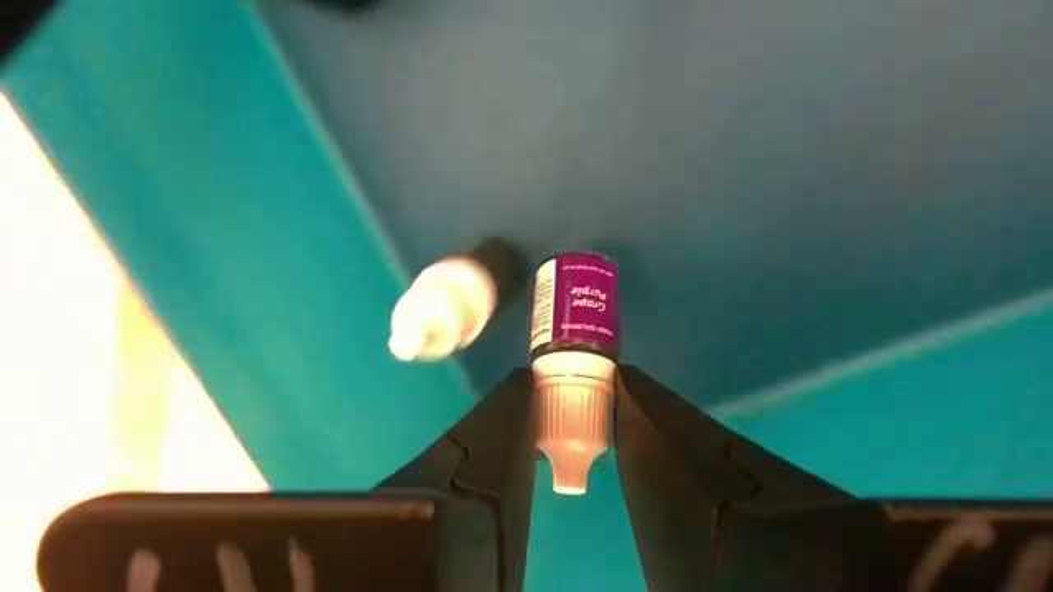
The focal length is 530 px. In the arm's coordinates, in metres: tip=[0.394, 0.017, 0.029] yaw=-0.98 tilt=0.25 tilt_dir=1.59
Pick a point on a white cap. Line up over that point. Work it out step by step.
White cap: at (571, 372)
Where the gripper would land: (579, 393)
Offset right in the image: about 0.001 m
Offset up in the image: about 0.008 m
Image right, in the arm's axes = (cos(yaw), sin(yaw)) = (cos(-0.98), sin(-0.98)) = (0.557, -0.830)
Image up, in the arm's axes = (-sin(yaw), cos(yaw)) = (0.830, 0.557)
Move = offset right * image right + offset up * image up = 0.001 * (0.557, -0.830) + 0.008 * (0.830, 0.557) = (0.007, 0.004) m
Target = tip + move = (0.394, 0.017) + (0.007, 0.004) = (0.401, 0.021) m
Length of the move = sqrt(0.007^2 + 0.004^2) = 0.008 m
Lined up to begin with (within 0.02 m)? 0.008 < 0.02, so yes
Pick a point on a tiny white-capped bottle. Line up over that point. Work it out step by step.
Tiny white-capped bottle: at (469, 282)
Where the gripper would land: (579, 393)
Offset right in the image: about -0.022 m
Offset up in the image: about 0.023 m
Image right, in the arm's axes = (cos(yaw), sin(yaw)) = (cos(-0.98), sin(-0.98)) = (0.557, -0.830)
Image up, in the arm's axes = (-sin(yaw), cos(yaw)) = (0.830, 0.557)
Move = offset right * image right + offset up * image up = -0.022 * (0.557, -0.830) + 0.023 * (0.830, 0.557) = (0.007, 0.031) m
Target = tip + move = (0.394, 0.017) + (0.007, 0.031) = (0.401, 0.048) m
Length of the move = sqrt(0.007^2 + 0.031^2) = 0.032 m
Lined up to begin with (within 0.02 m)? 0.032 >= 0.02, so no
